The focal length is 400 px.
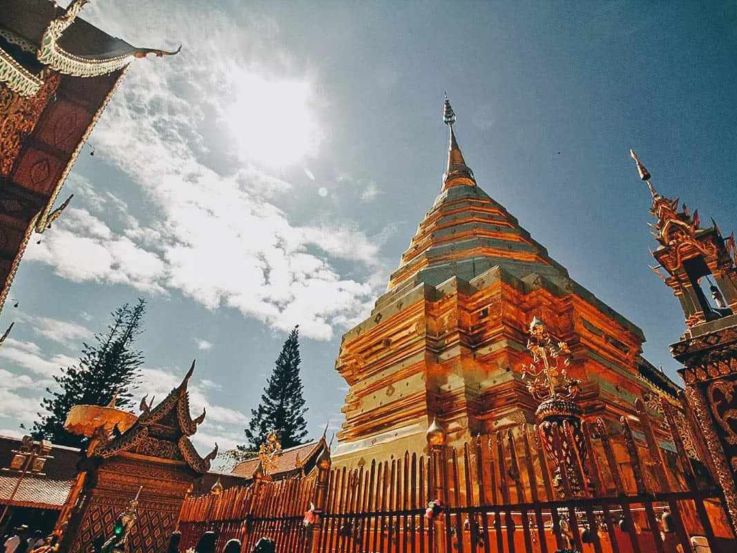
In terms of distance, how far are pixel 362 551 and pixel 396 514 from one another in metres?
0.68

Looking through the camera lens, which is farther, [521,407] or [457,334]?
[457,334]

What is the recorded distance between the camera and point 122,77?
5.01 m

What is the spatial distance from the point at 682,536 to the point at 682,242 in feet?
8.23

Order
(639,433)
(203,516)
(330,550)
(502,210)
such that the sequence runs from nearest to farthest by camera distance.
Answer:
(330,550), (639,433), (203,516), (502,210)

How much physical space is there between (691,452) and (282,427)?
3339 cm

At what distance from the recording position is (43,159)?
5.01 m

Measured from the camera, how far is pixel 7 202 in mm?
4909

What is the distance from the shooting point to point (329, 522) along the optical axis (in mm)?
4421

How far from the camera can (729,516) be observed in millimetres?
2064

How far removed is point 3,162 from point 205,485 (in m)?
19.6

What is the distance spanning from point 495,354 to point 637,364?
13.9 feet

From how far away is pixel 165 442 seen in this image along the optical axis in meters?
7.09

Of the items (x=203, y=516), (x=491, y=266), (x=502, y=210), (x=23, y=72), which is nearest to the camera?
(x=23, y=72)

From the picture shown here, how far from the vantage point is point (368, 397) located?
26.3 feet

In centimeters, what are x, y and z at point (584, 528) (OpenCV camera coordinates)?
(169, 196, 307)

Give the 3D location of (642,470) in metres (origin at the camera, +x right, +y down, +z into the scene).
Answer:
(1.81, 1.28, 2.60)

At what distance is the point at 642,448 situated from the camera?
5.21 m

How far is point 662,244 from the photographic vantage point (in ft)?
12.2

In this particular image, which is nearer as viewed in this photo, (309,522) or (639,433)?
(309,522)

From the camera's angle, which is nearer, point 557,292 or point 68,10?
point 68,10

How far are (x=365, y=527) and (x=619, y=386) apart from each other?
549cm

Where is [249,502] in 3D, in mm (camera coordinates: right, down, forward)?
(-1738, 3310, 5892)
